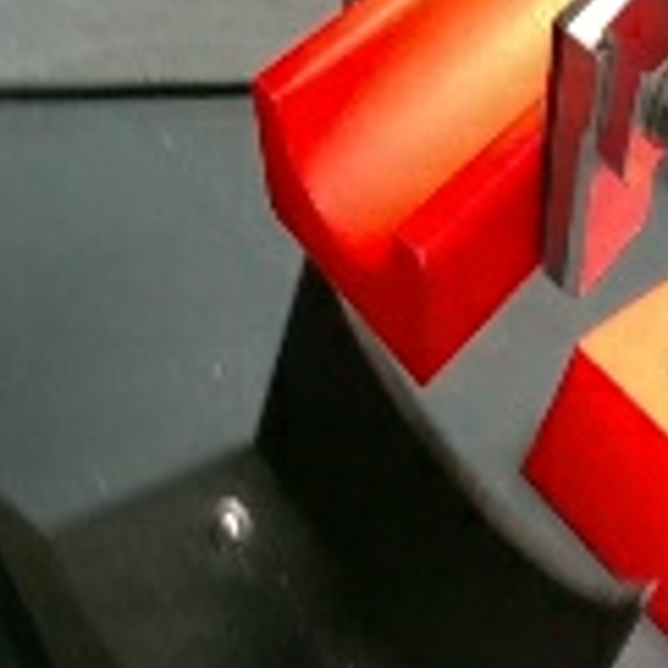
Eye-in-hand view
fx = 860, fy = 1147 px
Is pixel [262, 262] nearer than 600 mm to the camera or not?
Yes
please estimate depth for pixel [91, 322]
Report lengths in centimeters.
30.4 cm
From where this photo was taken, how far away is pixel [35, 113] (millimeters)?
373 mm
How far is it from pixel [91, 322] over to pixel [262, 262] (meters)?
0.079 m
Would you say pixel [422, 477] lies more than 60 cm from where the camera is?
No
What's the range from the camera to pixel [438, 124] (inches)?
5.1 in
